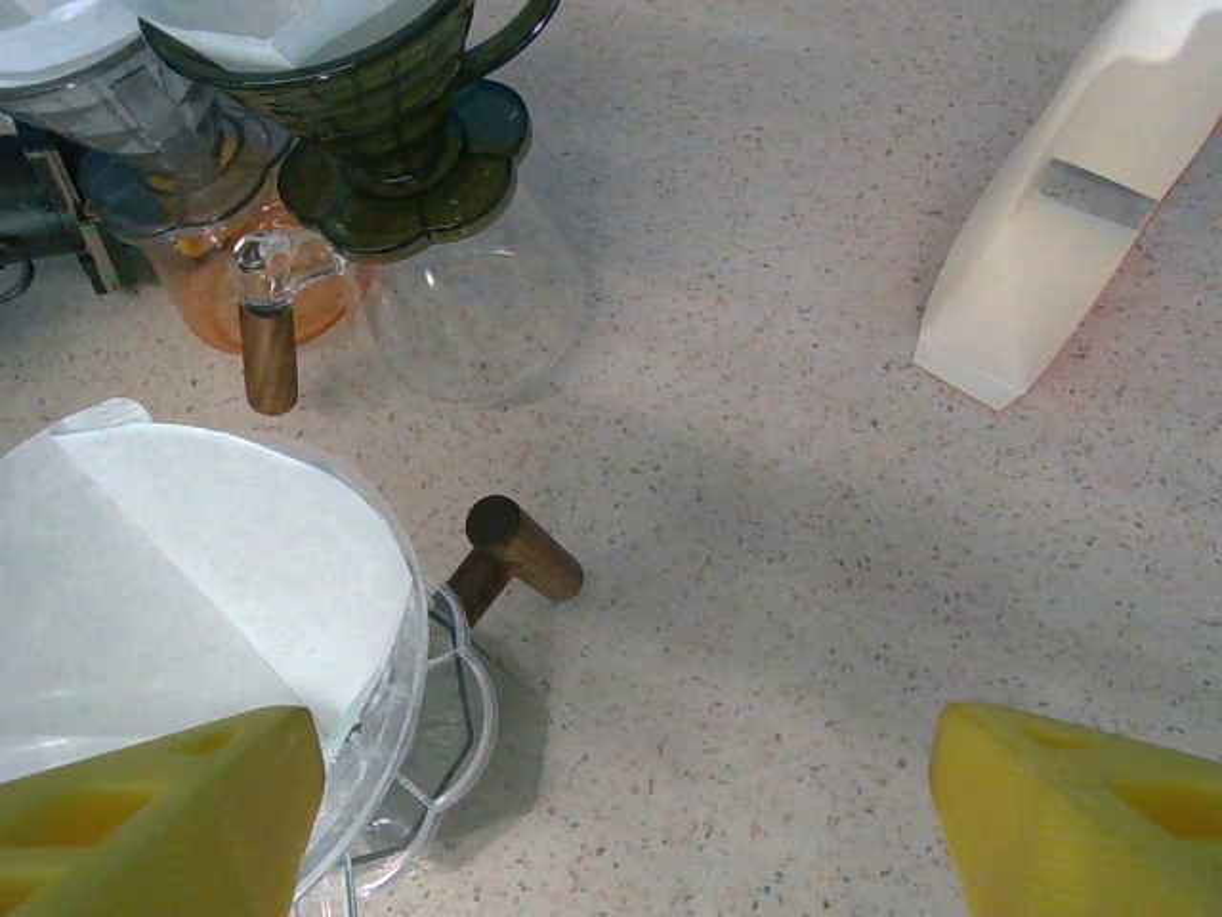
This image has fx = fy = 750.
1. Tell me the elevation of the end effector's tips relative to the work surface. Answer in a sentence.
The drop is 0.214 m.
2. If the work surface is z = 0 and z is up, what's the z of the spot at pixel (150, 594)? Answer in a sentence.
Its height is 0.159 m.
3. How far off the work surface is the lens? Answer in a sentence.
The camera is at 0.313 m.
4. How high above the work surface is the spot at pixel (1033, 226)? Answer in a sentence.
It's 0.070 m up.
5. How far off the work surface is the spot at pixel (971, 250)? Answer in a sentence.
Its height is 0.054 m.
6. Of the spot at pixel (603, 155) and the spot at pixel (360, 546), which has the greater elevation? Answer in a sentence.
It's the spot at pixel (360, 546).
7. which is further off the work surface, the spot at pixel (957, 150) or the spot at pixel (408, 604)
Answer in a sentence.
The spot at pixel (408, 604) is higher.
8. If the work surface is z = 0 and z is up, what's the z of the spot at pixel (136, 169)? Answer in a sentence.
It's 0.090 m up.
